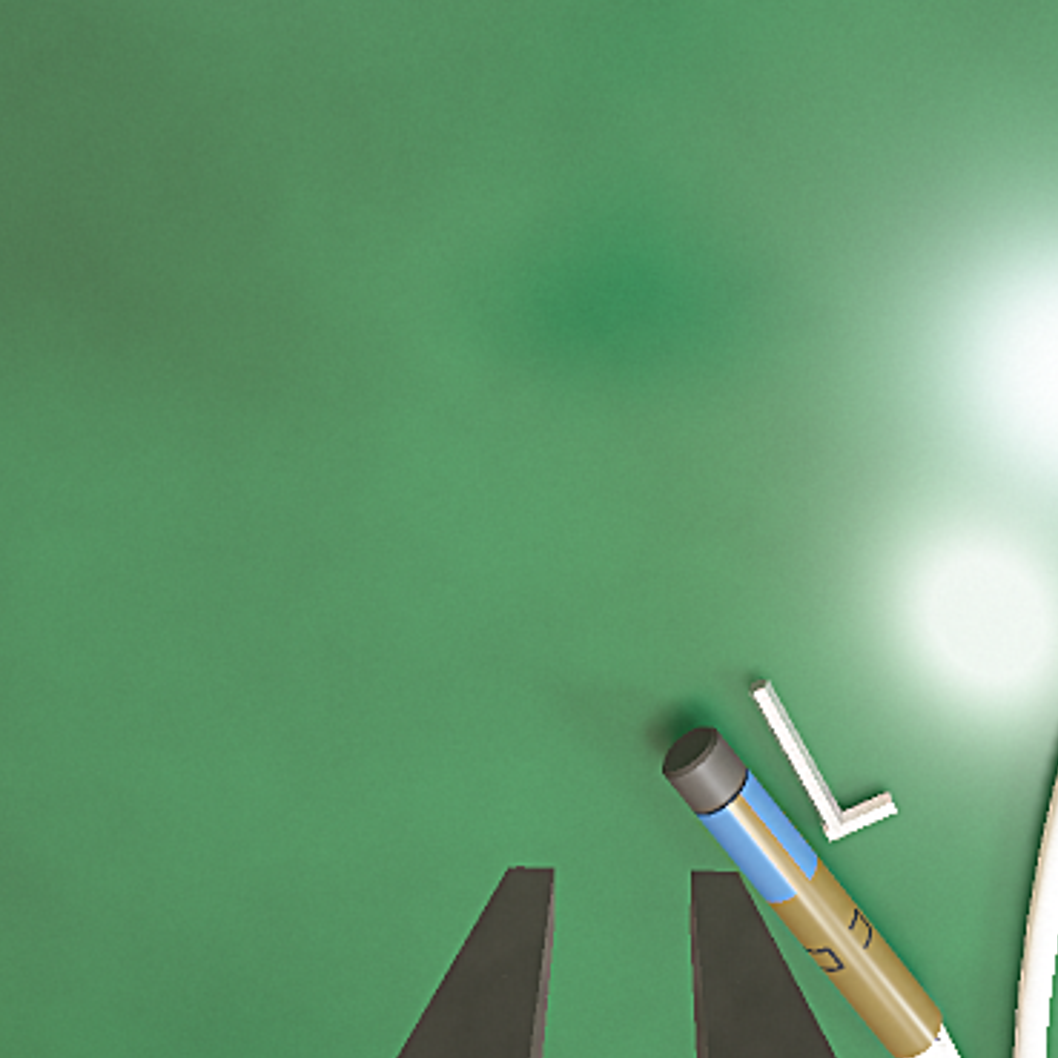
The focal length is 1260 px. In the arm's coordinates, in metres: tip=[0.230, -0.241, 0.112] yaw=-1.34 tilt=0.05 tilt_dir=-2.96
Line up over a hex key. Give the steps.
Hex key: at (809, 772)
Where the gripper would land: (631, 537)
Gap right in the picture ≈ 0.038 m
Gap up in the picture ≈ -0.051 m
Picture right, in the arm's axes = (cos(yaw), sin(yaw)) = (cos(-1.34), sin(-1.34)) = (0.229, -0.973)
Picture up, in the arm's axes = (-sin(yaw), cos(yaw)) = (0.973, 0.229)
Move = gap right · picture right + gap up · picture up = 0.038 · (0.229, -0.973) + (-0.051) · (0.973, 0.229) = (-0.041, -0.049) m
Goal = tip + move = (0.230, -0.241) + (-0.041, -0.049) = (0.189, -0.290) m
Length of the move = √((-0.041)² + (-0.049)²) = 0.064 m
Already lined up (within 0.02 m)? 0.064 ≥ 0.02, so no
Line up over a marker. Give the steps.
Marker: at (818, 910)
Where the gripper would land: (631, 537)
Gap right in the picture ≈ 0.040 m
Gap up in the picture ≈ -0.078 m
Picture right, in the arm's axes = (cos(yaw), sin(yaw)) = (cos(-1.34), sin(-1.34)) = (0.229, -0.973)
Picture up, in the arm's axes = (-sin(yaw), cos(yaw)) = (0.973, 0.229)
Move = gap right · picture right + gap up · picture up = 0.040 · (0.229, -0.973) + (-0.078) · (0.973, 0.229) = (-0.067, -0.057) m
Goal = tip + move = (0.230, -0.241) + (-0.067, -0.057) = (0.163, -0.298) m
Length of the move = √((-0.067)² + (-0.057)²) = 0.088 m
Already lined up (within 0.02 m)? 0.088 ≥ 0.02, so no
